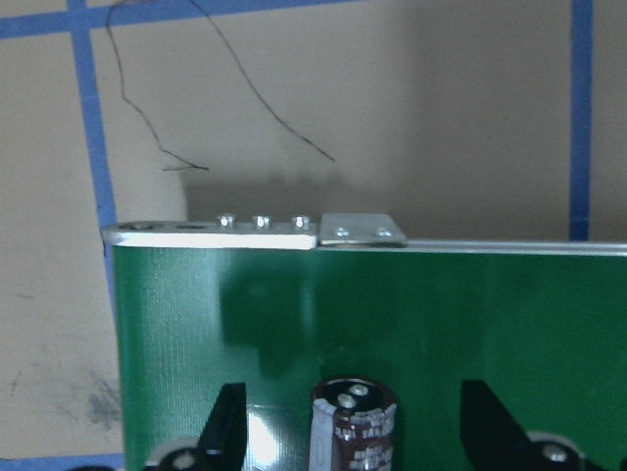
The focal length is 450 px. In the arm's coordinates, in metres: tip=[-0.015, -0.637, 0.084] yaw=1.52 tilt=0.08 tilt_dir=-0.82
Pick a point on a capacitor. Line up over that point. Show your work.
Capacitor: at (354, 407)
Going straight down, the gripper lands at: (350, 392)
Gap right in the image ≈ 0.001 m
Gap up in the image ≈ -0.004 m
Image right, in the arm's axes = (cos(yaw), sin(yaw)) = (cos(1.52), sin(1.52)) = (0.051, 0.999)
Image up, in the arm's axes = (-sin(yaw), cos(yaw)) = (-0.999, 0.051)
Move = gap right × image right + gap up × image up = 0.001 × (0.051, 0.999) + (-0.004) × (-0.999, 0.051) = (0.004, 0.001) m
Goal = tip + move = (-0.015, -0.637) + (0.004, 0.001) = (-0.011, -0.636) m
Distance to move = √(0.004² + 0.001²) = 0.004 m
Lined up to begin with (within 0.02 m)? 0.004 < 0.02, so yes
